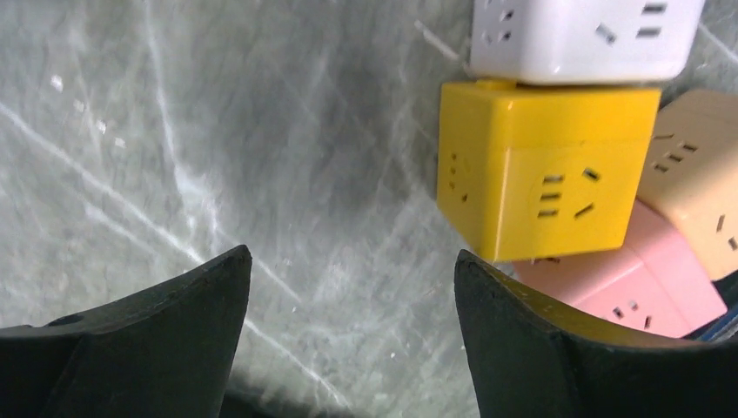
Is the beige cube socket seen at (687,187) farther left than the robot hand? Write 1 for yes and 0 for no.
0
For horizontal centring in the photo, must the pink cube seen at (639,285) travel left or right?
left
From the pink cube seen at (639,285), which vertical direction in the image leads to the beige cube socket seen at (687,187)? Say up or down.
up
